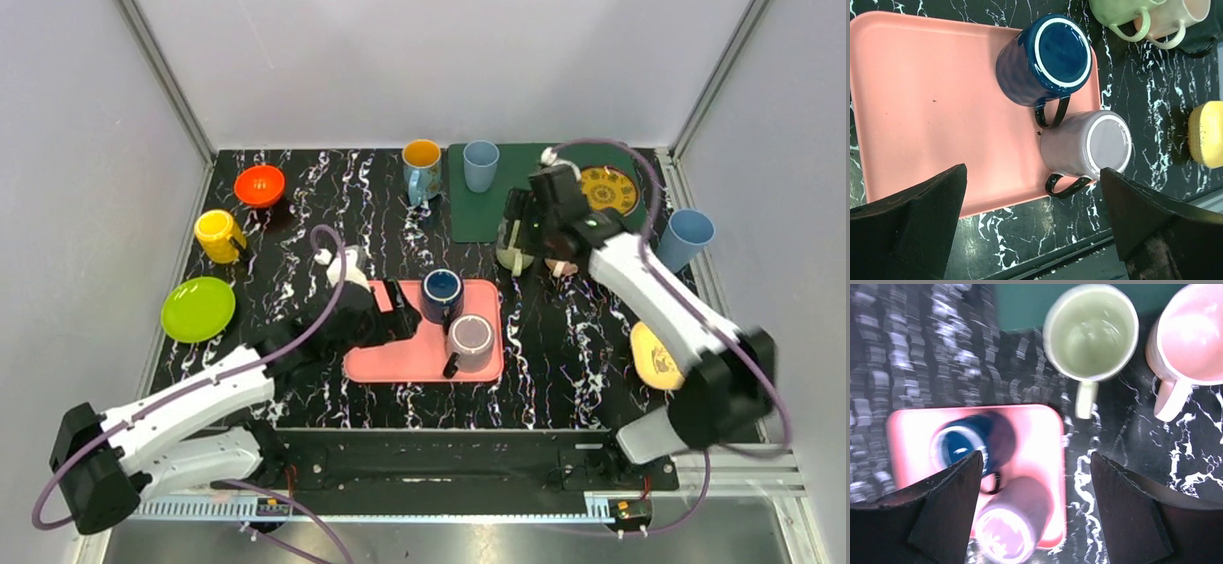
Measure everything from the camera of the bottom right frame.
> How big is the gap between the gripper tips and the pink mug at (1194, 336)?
About 24.9 centimeters.
